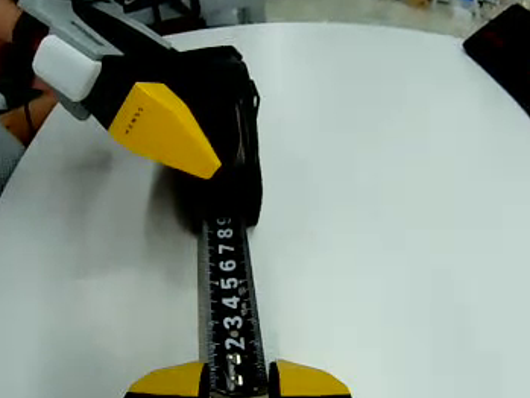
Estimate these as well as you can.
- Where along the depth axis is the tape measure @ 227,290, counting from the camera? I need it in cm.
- 13.7 cm from the camera.
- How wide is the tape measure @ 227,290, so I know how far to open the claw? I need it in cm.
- It's about 2.3 cm across.
